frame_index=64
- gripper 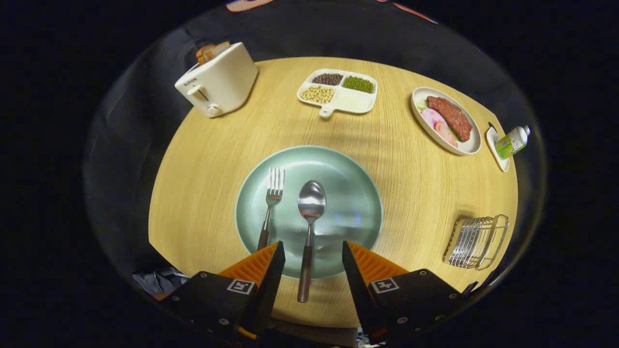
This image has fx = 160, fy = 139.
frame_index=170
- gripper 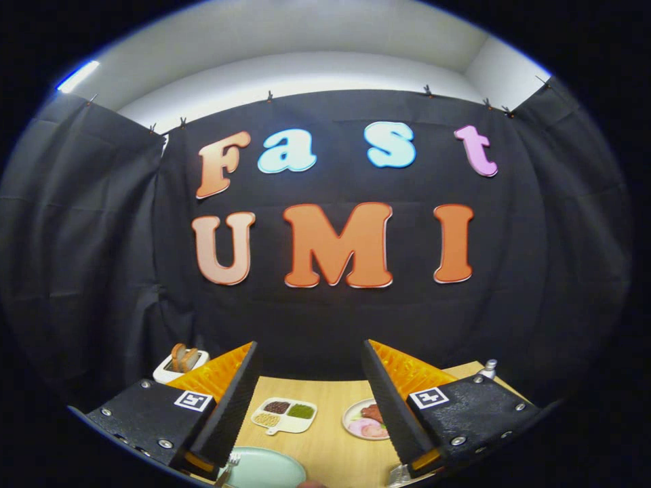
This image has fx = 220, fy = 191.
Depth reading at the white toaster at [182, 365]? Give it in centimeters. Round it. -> Approximately 39cm.
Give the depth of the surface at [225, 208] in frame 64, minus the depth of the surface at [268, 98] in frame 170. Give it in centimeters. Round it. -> -59cm.
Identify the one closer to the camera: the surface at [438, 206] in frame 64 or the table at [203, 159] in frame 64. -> The surface at [438, 206] in frame 64.
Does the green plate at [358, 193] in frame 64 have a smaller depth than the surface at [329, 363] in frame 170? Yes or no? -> Yes.
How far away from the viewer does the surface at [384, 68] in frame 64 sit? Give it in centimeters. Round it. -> Approximately 33cm.
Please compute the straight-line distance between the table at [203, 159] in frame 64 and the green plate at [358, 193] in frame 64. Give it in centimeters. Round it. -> Approximately 33cm.
